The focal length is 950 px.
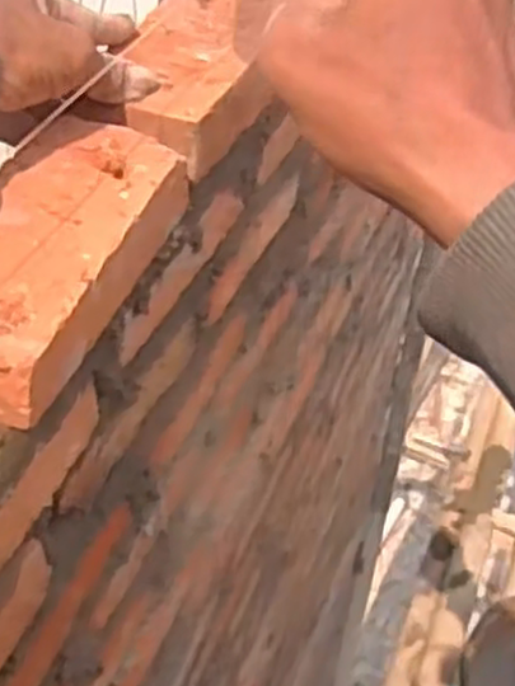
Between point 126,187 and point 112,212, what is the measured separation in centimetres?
1.8

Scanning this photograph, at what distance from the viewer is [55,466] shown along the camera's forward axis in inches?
17.43

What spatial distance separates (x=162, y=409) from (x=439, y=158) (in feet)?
1.10

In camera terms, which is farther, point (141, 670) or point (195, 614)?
point (195, 614)

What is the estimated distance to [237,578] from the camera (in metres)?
0.91

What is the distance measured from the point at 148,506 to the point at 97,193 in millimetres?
234

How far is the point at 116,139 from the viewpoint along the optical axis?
46.2 centimetres

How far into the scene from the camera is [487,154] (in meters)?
0.26

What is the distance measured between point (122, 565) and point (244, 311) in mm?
185

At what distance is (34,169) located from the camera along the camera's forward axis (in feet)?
1.45

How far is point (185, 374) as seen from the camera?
22.89 inches

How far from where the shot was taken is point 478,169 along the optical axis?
0.26 m

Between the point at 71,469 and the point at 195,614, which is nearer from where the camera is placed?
the point at 71,469

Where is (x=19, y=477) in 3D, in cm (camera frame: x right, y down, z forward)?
(-9.9, 5.5, 41.0)

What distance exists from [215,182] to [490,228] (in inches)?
11.74

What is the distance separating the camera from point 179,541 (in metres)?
0.69

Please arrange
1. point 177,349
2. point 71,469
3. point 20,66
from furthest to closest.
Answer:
1. point 177,349
2. point 71,469
3. point 20,66

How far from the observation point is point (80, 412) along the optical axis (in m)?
0.45

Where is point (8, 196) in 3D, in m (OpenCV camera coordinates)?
(-0.113, -0.067, 0.431)

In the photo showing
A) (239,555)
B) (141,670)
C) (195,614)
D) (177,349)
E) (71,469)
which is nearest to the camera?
(71,469)

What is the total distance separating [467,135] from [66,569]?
33.5cm

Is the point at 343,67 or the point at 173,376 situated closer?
the point at 343,67

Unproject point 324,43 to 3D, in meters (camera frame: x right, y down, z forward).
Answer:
(0.020, -0.087, 0.269)
